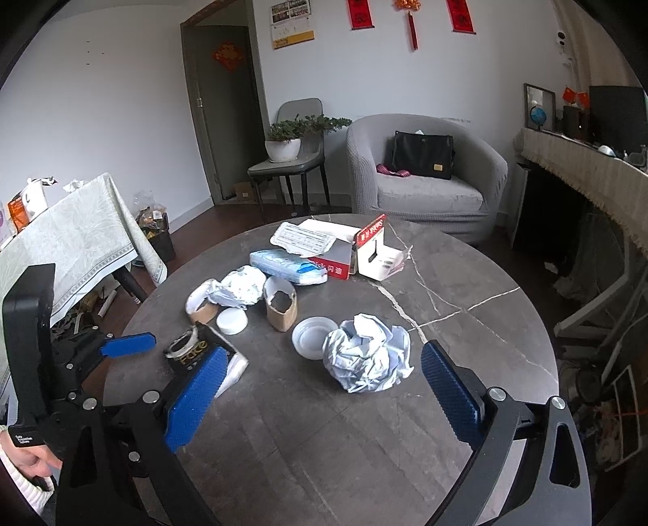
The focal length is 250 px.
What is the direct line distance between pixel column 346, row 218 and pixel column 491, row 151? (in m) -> Approximately 0.90 m.
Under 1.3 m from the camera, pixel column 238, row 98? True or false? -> false
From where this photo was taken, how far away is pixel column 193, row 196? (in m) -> Depth: 2.07 m.
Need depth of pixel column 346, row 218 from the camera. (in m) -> It's about 0.40 m away.
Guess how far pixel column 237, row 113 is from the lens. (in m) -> It's about 2.09 m away.
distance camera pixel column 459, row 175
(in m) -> Maybe 1.04 m.
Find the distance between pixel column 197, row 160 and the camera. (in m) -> It's roughly 2.00 m from the lens.
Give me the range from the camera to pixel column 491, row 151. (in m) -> 0.79 m, roughly.
